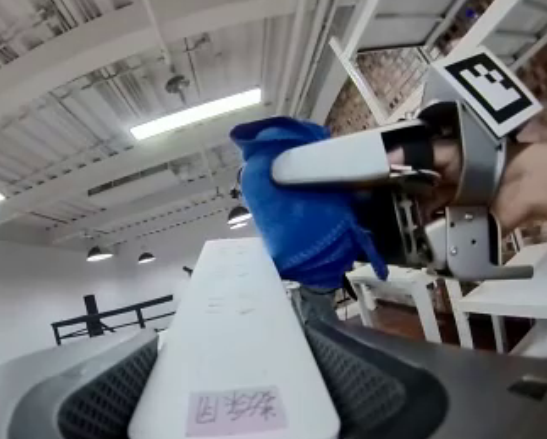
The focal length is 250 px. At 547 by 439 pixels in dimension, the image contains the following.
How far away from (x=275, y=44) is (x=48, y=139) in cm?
261.4

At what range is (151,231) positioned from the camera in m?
4.547

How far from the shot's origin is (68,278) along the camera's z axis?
12.883ft

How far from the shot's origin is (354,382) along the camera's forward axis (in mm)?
80

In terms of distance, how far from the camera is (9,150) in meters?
1.797

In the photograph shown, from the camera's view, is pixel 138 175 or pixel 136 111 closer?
pixel 136 111

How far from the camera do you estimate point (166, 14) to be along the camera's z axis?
123.4 centimetres

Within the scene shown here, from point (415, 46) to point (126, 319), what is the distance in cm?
509.2

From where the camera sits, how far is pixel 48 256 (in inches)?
140.65

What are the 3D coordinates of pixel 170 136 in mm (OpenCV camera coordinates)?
(-1261, -1038, 2886)

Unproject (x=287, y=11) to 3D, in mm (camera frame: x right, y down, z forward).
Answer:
(154, -1457, 1499)

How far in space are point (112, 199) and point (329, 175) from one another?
4106 millimetres

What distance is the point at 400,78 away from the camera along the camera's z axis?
1.693 metres

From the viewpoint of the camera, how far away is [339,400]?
0.282 ft

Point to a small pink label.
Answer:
(234, 411)

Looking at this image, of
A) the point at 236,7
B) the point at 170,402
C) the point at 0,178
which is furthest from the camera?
the point at 0,178

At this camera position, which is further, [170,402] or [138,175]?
[138,175]

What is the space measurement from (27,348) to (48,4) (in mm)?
4492
